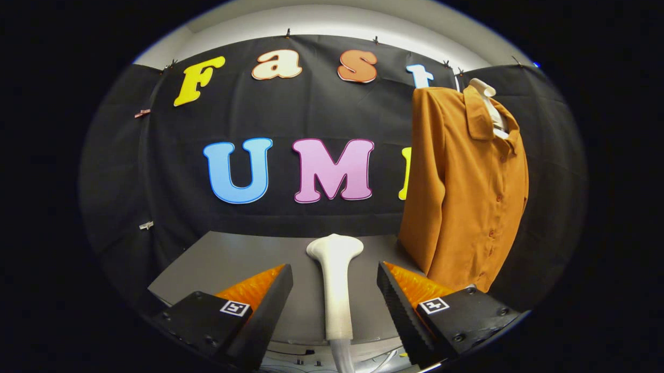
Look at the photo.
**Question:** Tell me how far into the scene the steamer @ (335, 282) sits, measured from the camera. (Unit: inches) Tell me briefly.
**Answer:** Relative to the camera, the steamer @ (335, 282) sits at a depth of 8.5 in.

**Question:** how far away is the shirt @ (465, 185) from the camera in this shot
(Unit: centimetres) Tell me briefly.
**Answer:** The shirt @ (465, 185) is at a depth of 24.0 cm.

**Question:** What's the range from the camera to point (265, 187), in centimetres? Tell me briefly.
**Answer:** Seen from the camera, point (265, 187) lies at a depth of 71.5 cm.

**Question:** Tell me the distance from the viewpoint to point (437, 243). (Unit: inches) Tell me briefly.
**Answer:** Point (437, 243) is at a depth of 9.6 in.

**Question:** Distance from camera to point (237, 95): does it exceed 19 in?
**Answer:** yes

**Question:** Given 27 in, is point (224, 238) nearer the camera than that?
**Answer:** yes

